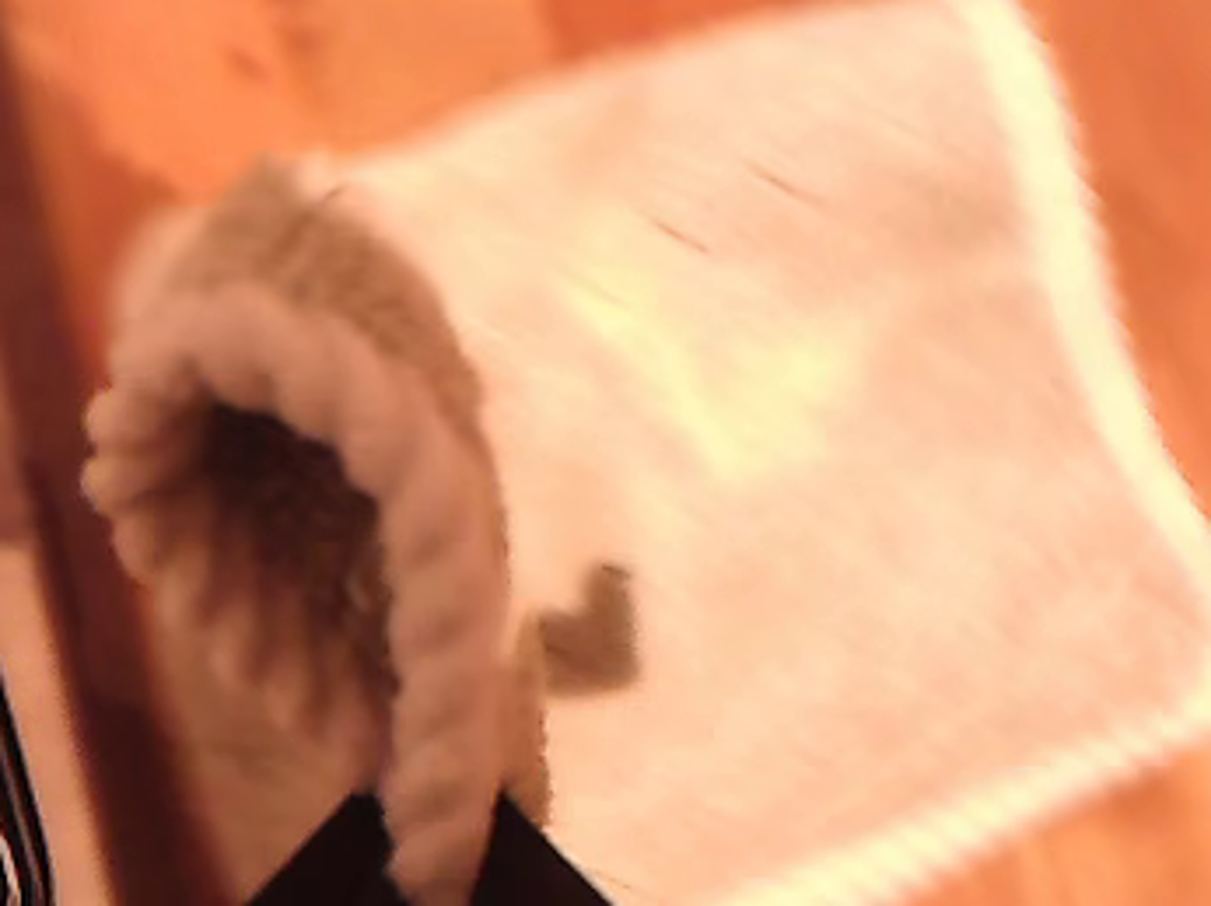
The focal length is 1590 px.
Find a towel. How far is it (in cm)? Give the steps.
Position in the image: (799, 418)
Edge pixels: (640, 45), (965, 865)
Size in pixels = √((965 − 640)² + (865 − 45)²) = 882 px
Physical size ≈ 15.2 cm
Depth = focal length × physical size ÷ size in pixels = 1590 × 15.2 ÷ 882 = 27.4 cm
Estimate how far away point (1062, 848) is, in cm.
27.9
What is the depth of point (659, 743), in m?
0.26
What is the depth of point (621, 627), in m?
0.26
